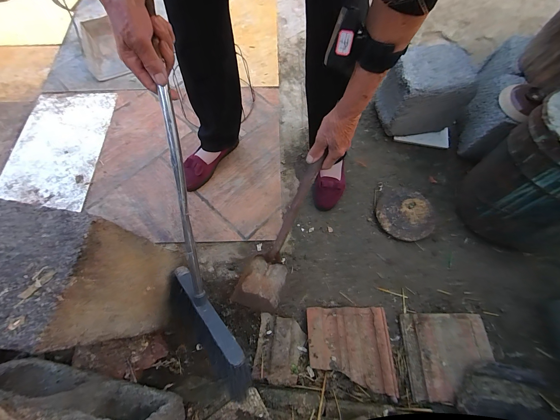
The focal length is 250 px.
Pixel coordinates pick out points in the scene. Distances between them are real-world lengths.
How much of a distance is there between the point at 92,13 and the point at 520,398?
192.0 cm

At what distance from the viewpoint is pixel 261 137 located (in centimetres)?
85.7

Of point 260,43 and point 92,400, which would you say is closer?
point 92,400

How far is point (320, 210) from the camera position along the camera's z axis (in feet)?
2.58

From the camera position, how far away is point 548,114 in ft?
1.70

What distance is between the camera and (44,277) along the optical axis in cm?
32.6

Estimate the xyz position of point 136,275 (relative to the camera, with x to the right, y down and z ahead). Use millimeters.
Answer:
(-272, 124, 475)

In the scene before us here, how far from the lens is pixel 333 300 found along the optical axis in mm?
689

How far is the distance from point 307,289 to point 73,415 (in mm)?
509

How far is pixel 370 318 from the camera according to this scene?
0.65 meters

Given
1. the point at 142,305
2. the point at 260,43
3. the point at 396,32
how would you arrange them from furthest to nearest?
the point at 260,43 > the point at 142,305 > the point at 396,32

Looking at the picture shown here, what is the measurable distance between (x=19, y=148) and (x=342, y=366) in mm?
1185

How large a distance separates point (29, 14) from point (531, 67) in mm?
1891

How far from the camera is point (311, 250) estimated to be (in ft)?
2.43

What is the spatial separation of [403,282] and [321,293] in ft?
0.77

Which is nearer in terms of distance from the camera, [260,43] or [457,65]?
[457,65]

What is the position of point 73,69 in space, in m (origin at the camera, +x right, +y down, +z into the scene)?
(-0.796, -0.543, 0.964)

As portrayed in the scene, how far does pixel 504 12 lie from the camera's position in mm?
1043

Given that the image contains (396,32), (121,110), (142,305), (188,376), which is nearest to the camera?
(396,32)

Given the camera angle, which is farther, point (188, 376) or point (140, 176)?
point (140, 176)

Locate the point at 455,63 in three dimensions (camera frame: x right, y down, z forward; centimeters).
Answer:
(49.8, -41.5, 71.0)

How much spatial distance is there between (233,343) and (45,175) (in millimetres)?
806

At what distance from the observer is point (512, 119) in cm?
64.5
